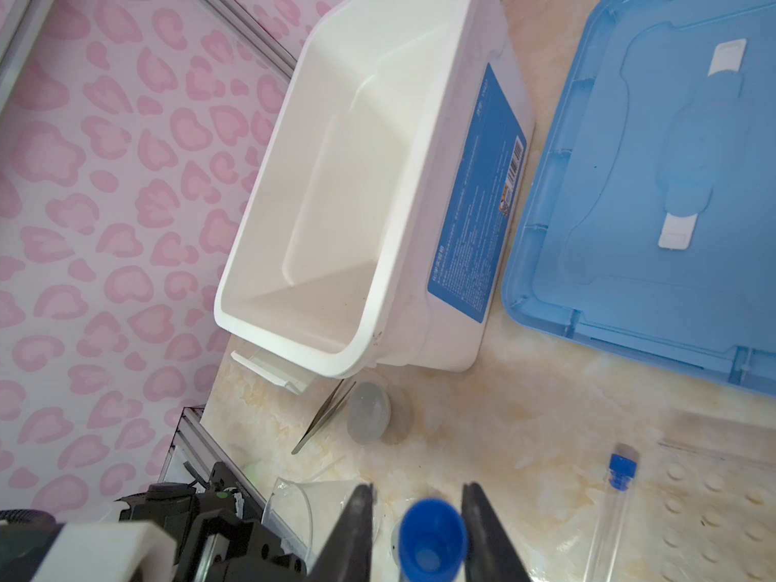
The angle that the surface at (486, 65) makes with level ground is 83°.
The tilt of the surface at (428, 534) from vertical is 49°.
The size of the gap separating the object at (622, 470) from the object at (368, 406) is 21.5 cm.
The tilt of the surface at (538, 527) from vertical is 90°.
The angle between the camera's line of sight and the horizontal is 43°.
